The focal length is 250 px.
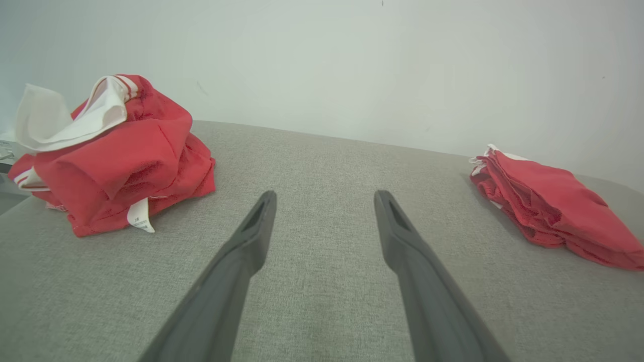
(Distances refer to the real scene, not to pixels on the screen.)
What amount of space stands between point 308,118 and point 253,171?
348 millimetres

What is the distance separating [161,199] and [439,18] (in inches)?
23.89

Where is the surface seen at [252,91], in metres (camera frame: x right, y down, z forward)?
(-0.168, -0.244, 0.586)

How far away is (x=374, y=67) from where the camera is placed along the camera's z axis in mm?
547

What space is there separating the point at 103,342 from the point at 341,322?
0.159 m

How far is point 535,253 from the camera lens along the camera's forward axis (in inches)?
9.69

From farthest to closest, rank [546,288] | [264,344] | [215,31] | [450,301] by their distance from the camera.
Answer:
[215,31] > [546,288] > [264,344] > [450,301]

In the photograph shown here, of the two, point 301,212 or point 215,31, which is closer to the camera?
point 301,212

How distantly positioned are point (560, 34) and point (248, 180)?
72.2 centimetres

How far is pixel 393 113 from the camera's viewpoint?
599 millimetres

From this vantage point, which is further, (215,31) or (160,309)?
(215,31)

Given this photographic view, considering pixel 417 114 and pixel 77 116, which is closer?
pixel 77 116

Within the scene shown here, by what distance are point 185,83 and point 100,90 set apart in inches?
16.79

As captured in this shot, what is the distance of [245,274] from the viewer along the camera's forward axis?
7.5 centimetres

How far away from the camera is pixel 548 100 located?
0.563 m

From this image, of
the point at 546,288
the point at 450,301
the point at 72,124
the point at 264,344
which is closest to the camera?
the point at 450,301

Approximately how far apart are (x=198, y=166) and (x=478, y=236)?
303 millimetres

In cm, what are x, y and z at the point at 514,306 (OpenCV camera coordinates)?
(16.4, 9.7, 19.9)

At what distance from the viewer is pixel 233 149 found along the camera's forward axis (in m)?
0.357

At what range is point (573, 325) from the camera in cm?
19.1

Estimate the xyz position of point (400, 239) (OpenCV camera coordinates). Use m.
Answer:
(0.026, 0.016, 0.080)

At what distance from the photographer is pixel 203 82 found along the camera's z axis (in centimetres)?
57.8

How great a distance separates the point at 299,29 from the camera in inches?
20.29
